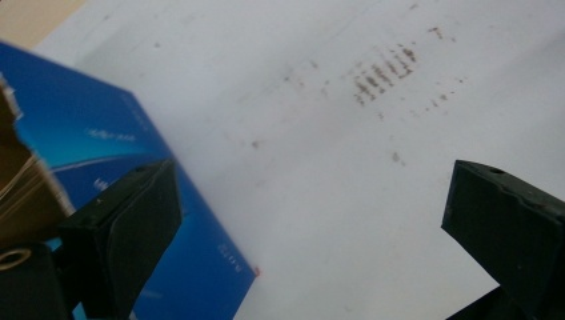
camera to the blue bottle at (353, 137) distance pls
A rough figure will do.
This image doesn't seem to have a blue bottle in it.
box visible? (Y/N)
Y
